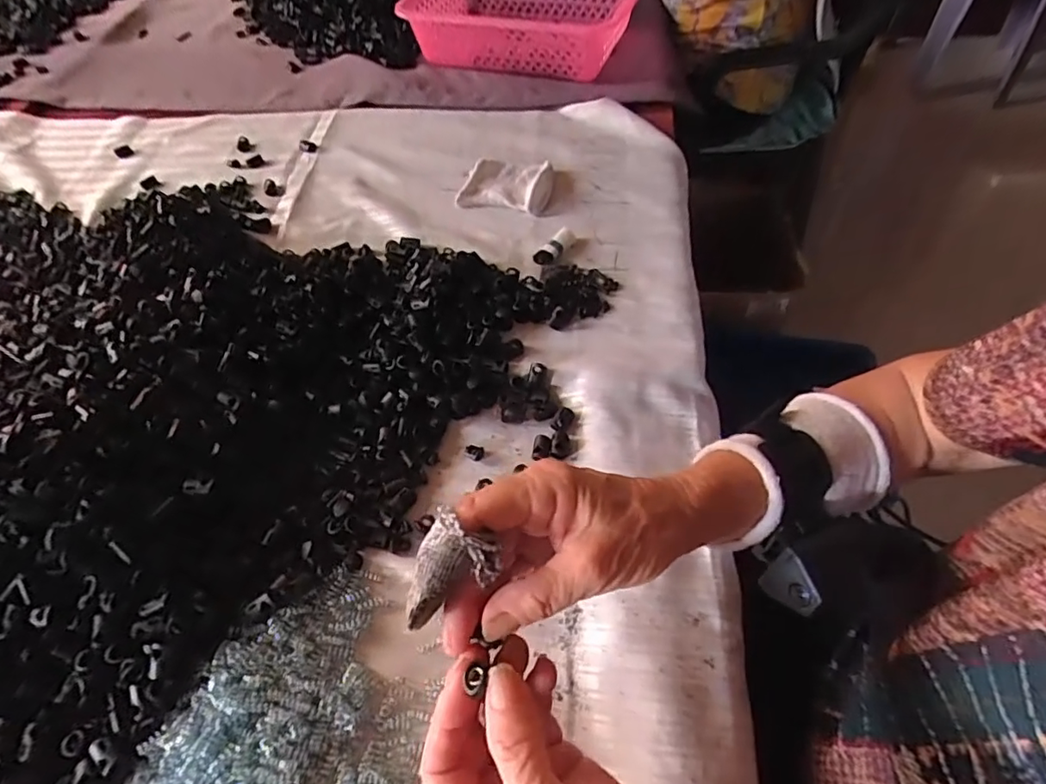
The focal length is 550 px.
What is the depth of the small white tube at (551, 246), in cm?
53.1
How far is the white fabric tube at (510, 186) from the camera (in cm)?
58.6
